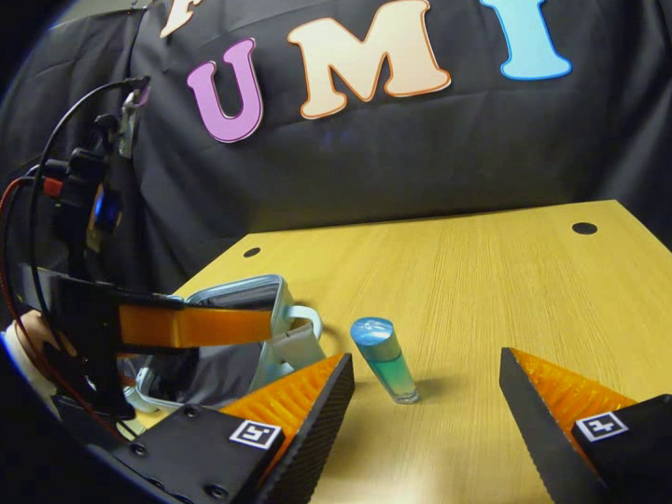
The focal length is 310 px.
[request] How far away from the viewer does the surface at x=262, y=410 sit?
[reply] Roughly 0.105 m from the viewpoint.
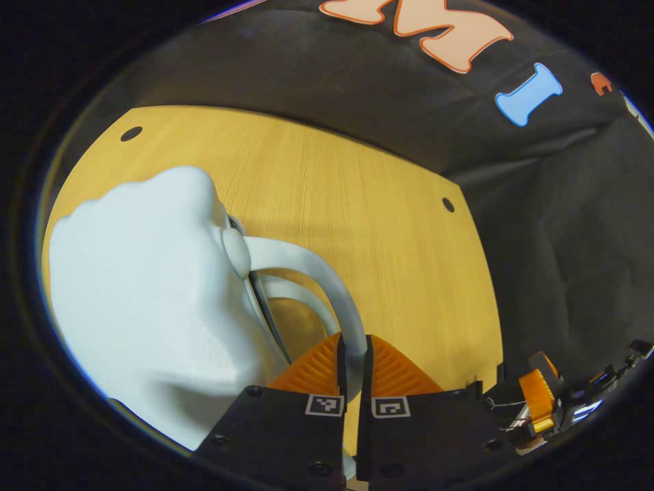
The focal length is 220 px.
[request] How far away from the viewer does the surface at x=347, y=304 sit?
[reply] Roughly 0.127 m from the viewpoint.
